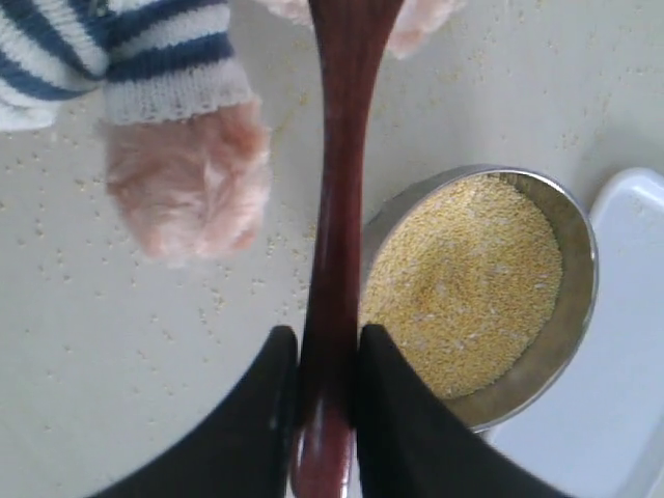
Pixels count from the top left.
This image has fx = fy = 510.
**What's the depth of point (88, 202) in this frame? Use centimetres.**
24.4

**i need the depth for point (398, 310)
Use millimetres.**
260

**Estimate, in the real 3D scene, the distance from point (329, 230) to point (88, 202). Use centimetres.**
17.7

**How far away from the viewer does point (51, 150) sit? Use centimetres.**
23.5

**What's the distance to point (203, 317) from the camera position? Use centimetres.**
27.4

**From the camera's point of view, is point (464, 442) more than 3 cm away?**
Yes.

